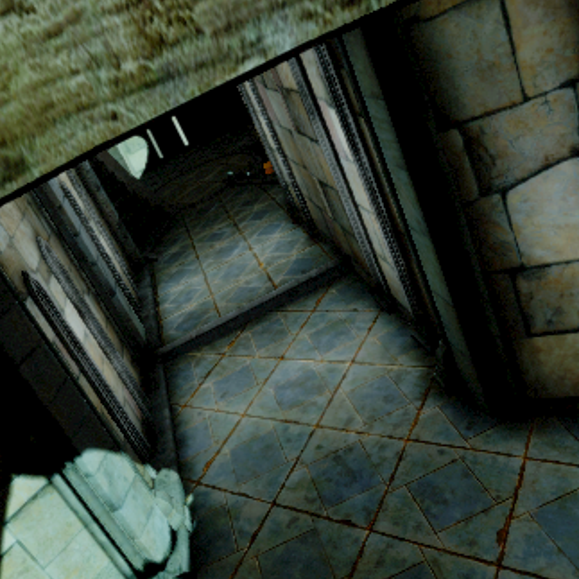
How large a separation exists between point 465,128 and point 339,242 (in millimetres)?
4378

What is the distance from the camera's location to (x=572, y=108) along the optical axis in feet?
12.3

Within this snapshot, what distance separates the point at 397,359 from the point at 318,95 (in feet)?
9.35

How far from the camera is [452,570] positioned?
4.33 metres

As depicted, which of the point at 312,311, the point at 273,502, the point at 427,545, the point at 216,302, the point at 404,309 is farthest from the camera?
the point at 216,302

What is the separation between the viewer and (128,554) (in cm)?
474

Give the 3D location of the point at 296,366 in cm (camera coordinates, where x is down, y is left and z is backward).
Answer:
(89, -4, -688)

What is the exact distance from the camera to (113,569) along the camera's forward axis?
4.77 m

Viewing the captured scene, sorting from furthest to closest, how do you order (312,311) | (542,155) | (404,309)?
(312,311) > (404,309) > (542,155)

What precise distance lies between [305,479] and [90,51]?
494 cm

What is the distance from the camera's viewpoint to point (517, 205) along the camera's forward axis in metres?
4.16

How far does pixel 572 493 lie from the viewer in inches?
178

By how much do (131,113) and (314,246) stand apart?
8.26m

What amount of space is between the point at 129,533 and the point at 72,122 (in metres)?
4.39

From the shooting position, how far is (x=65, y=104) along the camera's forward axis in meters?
1.06

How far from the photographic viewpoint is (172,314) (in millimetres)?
9189

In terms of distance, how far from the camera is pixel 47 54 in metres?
1.01

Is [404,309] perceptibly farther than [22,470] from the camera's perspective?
Yes

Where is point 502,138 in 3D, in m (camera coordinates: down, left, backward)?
(-0.98, -1.33, -3.92)

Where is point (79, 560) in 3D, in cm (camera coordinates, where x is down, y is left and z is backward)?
(219, 172, -454)

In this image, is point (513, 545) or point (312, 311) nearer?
point (513, 545)

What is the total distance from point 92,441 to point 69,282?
2324mm

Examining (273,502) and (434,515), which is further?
(273,502)
